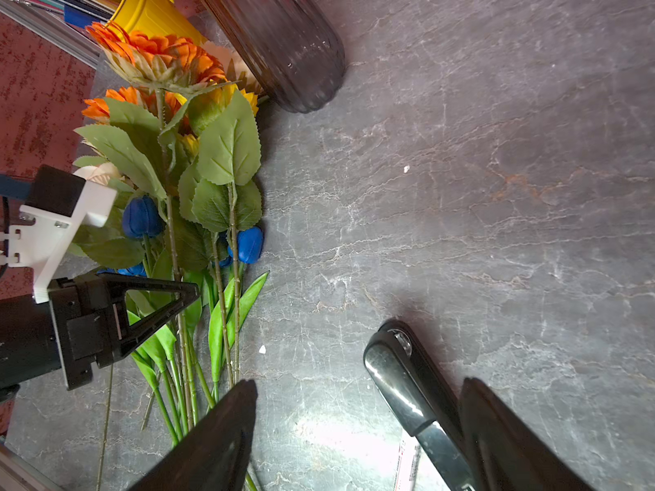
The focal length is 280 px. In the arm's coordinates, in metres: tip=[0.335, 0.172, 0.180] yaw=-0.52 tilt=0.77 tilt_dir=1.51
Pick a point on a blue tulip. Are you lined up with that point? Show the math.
Blue tulip: at (142, 222)
Where the gripper would land, going straight down: (429, 341)
Gap right in the image ≈ -0.274 m
Gap up in the image ≈ 0.105 m
Image right, in the arm's axes = (cos(yaw), sin(yaw)) = (cos(-0.52), sin(-0.52)) = (0.868, -0.497)
Image up, in the arm's axes = (-sin(yaw), cos(yaw)) = (0.497, 0.868)
Move = gap right × image right + gap up × image up = -0.274 × (0.868, -0.497) + 0.105 × (0.497, 0.868) = (-0.186, 0.227) m
Target = tip + move = (0.335, 0.172) + (-0.186, 0.227) = (0.149, 0.399) m
Distance to move = √((-0.186)² + 0.227²) = 0.293 m
Lined up (within 0.02 m)? 0.293 ≥ 0.02, so no
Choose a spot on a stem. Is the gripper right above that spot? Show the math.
Stem: at (216, 270)
Where the gripper would land, going straight down: (429, 341)
Gap right in the image ≈ -0.230 m
Gap up in the image ≈ 0.063 m
Image right, in the arm's axes = (cos(yaw), sin(yaw)) = (cos(-0.52), sin(-0.52)) = (0.868, -0.497)
Image up, in the arm's axes = (-sin(yaw), cos(yaw)) = (0.497, 0.868)
Move = gap right × image right + gap up × image up = -0.230 × (0.868, -0.497) + 0.063 × (0.497, 0.868) = (-0.168, 0.169) m
Target = tip + move = (0.335, 0.172) + (-0.168, 0.169) = (0.167, 0.341) m
Distance to move = √((-0.168)² + 0.169²) = 0.238 m
Lined up (within 0.02 m)? 0.238 ≥ 0.02, so no
